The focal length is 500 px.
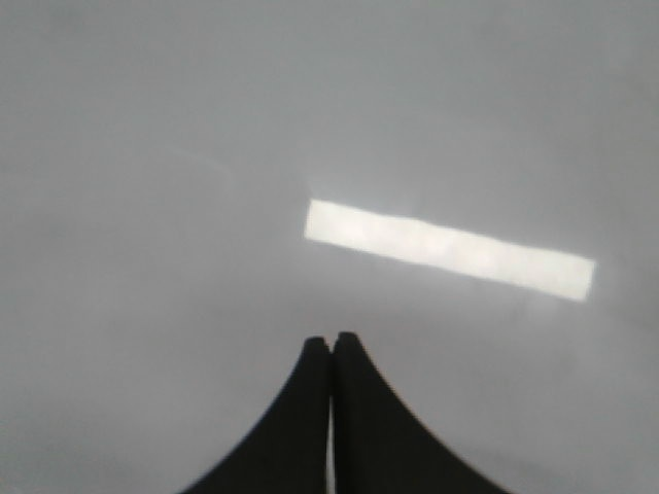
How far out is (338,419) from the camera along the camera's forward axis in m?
0.090

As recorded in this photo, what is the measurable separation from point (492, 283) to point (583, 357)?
0.146ft

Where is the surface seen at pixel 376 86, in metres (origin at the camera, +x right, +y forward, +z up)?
(0.022, 0.258, 0.076)

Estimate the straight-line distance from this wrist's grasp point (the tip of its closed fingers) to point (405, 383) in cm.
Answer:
9.1

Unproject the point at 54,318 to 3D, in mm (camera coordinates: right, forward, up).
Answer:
(-115, 210, -34)

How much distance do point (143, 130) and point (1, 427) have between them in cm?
14.0

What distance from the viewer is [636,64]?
0.858ft

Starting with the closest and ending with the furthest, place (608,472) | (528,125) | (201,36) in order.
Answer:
(608,472) → (528,125) → (201,36)

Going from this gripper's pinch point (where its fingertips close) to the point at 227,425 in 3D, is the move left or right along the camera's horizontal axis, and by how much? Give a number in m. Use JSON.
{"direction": "left", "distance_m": 0.041}

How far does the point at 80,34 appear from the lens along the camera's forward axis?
27.2 cm

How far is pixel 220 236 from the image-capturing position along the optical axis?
0.738 ft

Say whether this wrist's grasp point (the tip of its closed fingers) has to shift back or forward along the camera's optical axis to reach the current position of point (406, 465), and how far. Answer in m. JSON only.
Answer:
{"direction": "back", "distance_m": 0.051}

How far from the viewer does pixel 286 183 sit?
23.6cm

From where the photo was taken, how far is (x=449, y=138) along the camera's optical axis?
0.804ft

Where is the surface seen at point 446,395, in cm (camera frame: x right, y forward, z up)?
(4.4, 19.8, -6.2)

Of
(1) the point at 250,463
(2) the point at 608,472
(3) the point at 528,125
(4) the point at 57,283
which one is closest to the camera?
(1) the point at 250,463

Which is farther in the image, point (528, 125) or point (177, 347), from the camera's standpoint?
point (528, 125)

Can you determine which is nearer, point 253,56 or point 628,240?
point 628,240

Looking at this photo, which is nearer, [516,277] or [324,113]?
[516,277]

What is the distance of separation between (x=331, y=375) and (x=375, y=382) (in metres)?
0.010

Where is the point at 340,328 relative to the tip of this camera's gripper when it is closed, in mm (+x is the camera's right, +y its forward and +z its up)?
(2, 91, -7)

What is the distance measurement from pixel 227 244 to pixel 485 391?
4.87 inches

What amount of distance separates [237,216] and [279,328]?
2.20 inches

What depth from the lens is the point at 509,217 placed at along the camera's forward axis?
0.228 metres

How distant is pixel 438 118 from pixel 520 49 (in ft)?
0.208

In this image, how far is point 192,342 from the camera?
0.675 ft

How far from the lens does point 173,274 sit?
21.8 centimetres
